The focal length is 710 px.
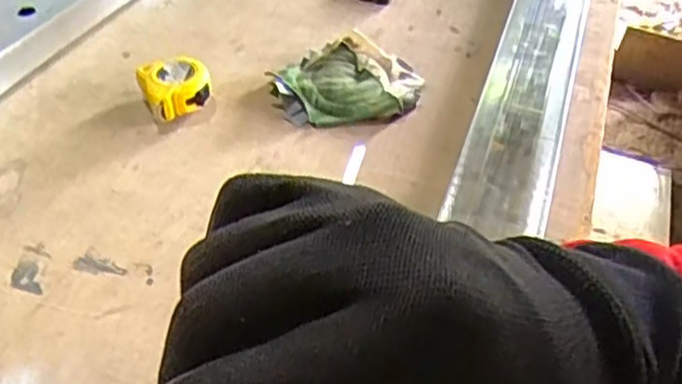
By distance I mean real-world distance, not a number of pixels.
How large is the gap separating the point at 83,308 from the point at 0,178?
0.716ft

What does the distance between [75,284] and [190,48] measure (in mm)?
417

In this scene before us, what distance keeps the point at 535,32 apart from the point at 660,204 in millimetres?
1341

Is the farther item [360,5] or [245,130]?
[360,5]

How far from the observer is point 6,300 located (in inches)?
25.85

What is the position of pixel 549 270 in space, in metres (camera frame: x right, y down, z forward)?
(0.061, 0.023, 0.208)

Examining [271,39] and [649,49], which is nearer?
[271,39]

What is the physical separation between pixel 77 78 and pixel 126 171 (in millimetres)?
197

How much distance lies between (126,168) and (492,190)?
40.0 cm

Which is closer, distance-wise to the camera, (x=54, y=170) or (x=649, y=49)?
(x=54, y=170)

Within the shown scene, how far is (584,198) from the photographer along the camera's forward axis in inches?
31.46

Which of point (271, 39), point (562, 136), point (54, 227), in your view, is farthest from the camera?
point (271, 39)

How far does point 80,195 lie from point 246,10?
0.412 meters

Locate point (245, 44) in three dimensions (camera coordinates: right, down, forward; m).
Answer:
(-0.134, -0.206, 0.993)

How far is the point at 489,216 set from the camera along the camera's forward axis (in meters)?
0.693

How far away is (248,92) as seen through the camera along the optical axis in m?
0.898

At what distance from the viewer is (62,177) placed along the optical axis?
78.1 centimetres

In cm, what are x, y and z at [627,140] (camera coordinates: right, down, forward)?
(94.7, -17.0, 235.6)

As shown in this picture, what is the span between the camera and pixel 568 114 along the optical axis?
90.3cm

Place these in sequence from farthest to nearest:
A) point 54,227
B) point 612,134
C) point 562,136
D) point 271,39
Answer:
1. point 612,134
2. point 271,39
3. point 562,136
4. point 54,227

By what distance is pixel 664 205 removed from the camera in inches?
80.84

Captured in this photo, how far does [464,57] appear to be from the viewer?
1009 millimetres

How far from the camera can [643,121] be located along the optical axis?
2.450 meters
